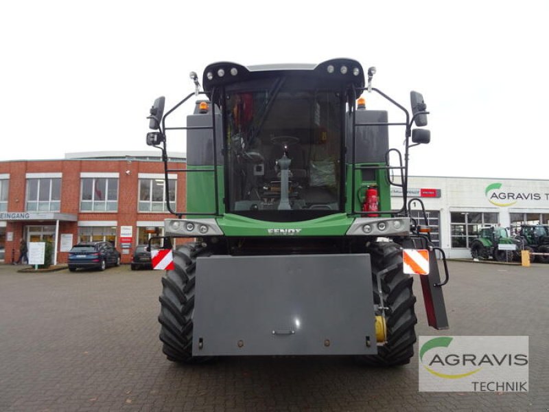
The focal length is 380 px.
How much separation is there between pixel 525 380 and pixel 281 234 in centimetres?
306

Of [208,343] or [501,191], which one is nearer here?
[208,343]

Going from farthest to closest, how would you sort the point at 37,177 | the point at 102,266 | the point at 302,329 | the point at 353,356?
the point at 37,177, the point at 102,266, the point at 353,356, the point at 302,329

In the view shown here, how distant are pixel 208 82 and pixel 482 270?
18.8 meters

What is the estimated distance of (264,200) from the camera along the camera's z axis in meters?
4.24

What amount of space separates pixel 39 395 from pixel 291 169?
136 inches

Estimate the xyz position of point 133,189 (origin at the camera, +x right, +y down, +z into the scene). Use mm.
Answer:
(-9432, -1079, 25422)

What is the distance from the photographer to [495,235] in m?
24.5

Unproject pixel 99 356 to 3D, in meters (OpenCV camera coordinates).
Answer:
(-2.31, 1.99, 5.02)

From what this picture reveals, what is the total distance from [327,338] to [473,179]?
97.4ft

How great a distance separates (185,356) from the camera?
13.5 ft

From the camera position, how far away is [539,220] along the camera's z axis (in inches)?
1142

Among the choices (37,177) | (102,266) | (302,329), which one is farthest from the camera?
(37,177)

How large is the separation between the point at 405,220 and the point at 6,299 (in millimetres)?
11176

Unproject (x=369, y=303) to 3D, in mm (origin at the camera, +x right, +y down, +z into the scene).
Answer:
(746, 767, 2982)

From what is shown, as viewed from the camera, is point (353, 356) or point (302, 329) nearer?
point (302, 329)

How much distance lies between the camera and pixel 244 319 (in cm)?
298

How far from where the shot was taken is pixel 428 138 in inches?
148

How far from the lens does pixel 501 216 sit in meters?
28.5

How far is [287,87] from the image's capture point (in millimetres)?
3941

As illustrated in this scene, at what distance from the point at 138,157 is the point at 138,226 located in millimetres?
16926

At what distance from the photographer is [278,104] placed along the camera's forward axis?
4039 millimetres

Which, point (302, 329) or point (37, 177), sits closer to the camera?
point (302, 329)
